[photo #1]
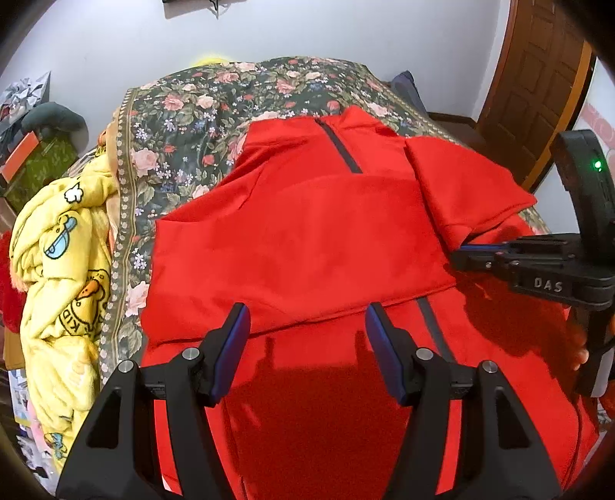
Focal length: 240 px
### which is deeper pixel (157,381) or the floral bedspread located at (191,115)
the floral bedspread located at (191,115)

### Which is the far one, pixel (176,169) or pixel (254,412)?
pixel (176,169)

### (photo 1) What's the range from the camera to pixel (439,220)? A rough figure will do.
204 mm

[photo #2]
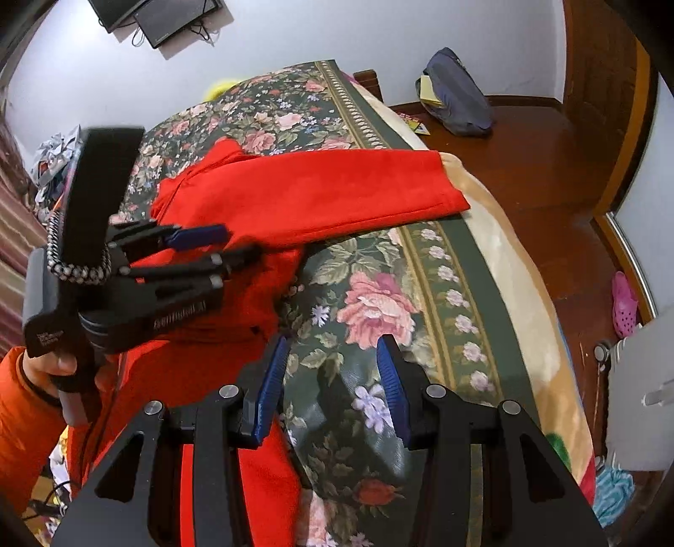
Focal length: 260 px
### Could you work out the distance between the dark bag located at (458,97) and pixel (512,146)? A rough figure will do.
352 mm

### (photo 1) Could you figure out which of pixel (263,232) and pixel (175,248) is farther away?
pixel (175,248)

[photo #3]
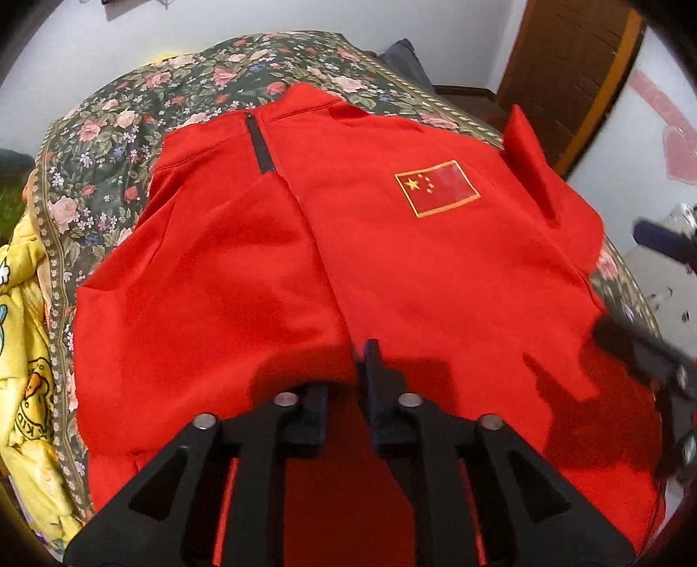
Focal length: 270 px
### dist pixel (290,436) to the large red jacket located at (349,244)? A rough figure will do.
108 mm

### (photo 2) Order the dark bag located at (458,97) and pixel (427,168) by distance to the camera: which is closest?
pixel (427,168)

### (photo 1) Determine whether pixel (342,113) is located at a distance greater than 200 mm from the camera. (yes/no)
yes

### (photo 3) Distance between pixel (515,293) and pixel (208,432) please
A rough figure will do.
174 mm

